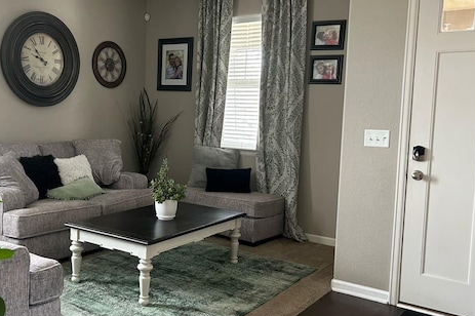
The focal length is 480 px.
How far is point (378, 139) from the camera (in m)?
3.305
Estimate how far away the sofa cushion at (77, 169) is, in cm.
462.1
